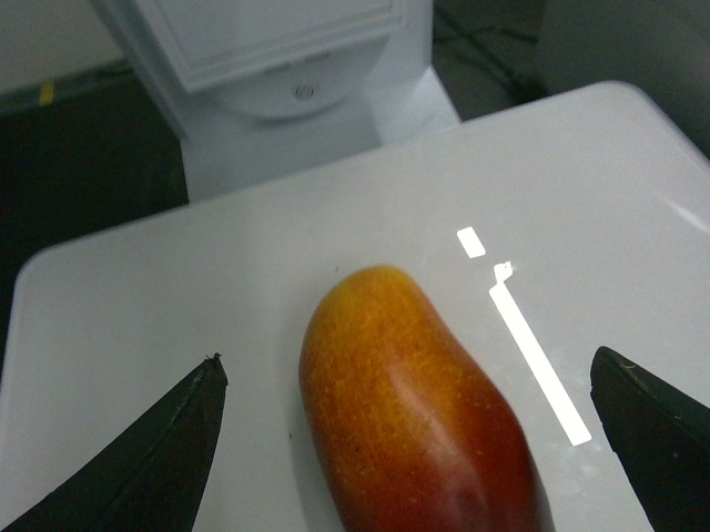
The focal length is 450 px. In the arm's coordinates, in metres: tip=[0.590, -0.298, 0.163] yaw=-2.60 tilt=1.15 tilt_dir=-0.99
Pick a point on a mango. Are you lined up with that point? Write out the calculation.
Mango: pixel (423, 449)
Going straight down, the gripper lands at: (408, 412)
Offset right in the image ≈ 0.002 m
Offset up in the image ≈ -0.010 m
Image right, in the arm's axes = (cos(yaw), sin(yaw)) = (cos(-2.60), sin(-2.60)) = (-0.857, -0.516)
Image up, in the arm's axes = (-sin(yaw), cos(yaw)) = (0.516, -0.857)
Move = offset right × image right + offset up × image up = 0.002 × (-0.857, -0.516) + (-0.010) × (0.516, -0.857) = (-0.007, 0.008) m
Goal = tip + move = (0.590, -0.298) + (-0.007, 0.008) = (0.583, -0.290) m
Distance to move = √((-0.007)² + 0.008²) = 0.011 m
Lined up (within 0.02 m)? 0.011 < 0.02, so yes
